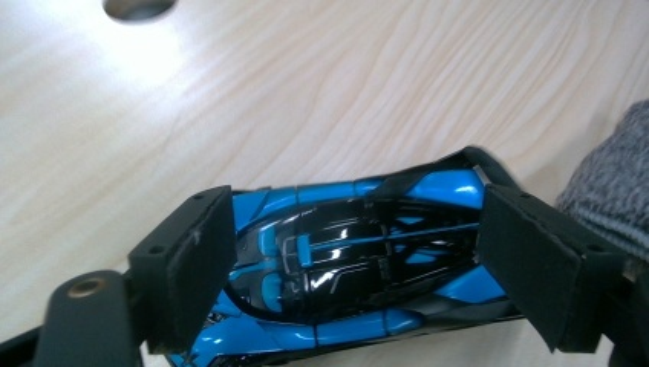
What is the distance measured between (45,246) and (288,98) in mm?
138

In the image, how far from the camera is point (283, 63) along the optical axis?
0.670 ft

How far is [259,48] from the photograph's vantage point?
0.21m

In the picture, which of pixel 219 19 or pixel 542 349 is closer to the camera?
pixel 542 349

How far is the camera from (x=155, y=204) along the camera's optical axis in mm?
159

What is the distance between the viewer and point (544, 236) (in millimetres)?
70

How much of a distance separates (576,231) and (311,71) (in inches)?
6.53

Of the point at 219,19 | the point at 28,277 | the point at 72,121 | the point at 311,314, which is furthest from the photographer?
the point at 219,19

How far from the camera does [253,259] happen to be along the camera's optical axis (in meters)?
0.12

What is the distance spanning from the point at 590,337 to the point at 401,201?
74mm

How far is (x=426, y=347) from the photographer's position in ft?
0.44

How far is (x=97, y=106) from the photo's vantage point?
0.19 meters

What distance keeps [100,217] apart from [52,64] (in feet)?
0.38

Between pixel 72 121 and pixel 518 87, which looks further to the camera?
pixel 518 87

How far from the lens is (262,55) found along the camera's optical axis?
0.679ft

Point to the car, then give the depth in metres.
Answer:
(322, 338), 0.113 metres

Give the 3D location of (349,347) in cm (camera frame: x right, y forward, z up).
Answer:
(0.9, 11.7, -5.8)

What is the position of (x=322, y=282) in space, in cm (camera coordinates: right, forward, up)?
(-0.1, 11.4, -3.4)
